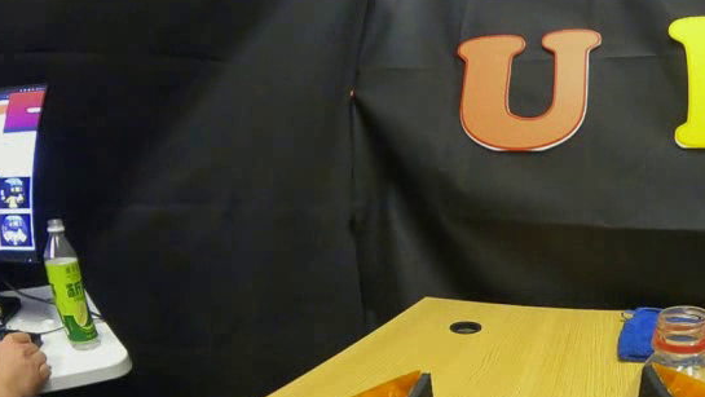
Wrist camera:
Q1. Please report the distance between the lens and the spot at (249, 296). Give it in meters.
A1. 0.776 meters

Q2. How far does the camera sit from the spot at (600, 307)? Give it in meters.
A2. 0.608 meters

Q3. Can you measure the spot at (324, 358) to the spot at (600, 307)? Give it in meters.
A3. 0.583 meters

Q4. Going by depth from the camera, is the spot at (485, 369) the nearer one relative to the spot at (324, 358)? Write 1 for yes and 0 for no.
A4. 1

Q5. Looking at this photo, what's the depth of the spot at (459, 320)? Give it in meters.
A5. 0.643 meters

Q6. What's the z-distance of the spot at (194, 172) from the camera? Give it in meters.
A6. 0.734 meters

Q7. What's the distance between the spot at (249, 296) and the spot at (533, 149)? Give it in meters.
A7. 0.623 meters

